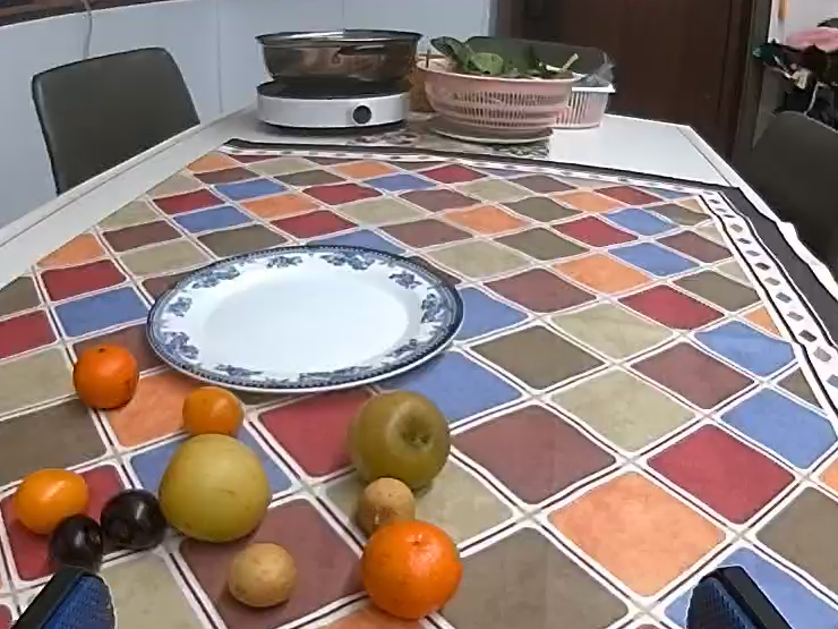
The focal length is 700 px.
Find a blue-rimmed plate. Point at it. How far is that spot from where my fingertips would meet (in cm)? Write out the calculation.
Where the fingertips would meet: pixel (407, 556), depth ≈ 12.9 cm
Blue-rimmed plate: pixel (318, 316), depth ≈ 48.7 cm
Ahead = object depth - fingertip depth = 48.7 - 12.9 = 35.8 cm
Right of the fingertips ≈ -5.9 cm
Down from the fingertips ≈ -6.9 cm
Distance = √(ahead² + right² + down²) = √(35.8² + (-5.9)² + (-6.9)²) = 36.9 cm
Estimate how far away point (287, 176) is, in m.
0.812
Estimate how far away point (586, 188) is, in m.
0.803
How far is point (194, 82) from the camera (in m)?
1.940
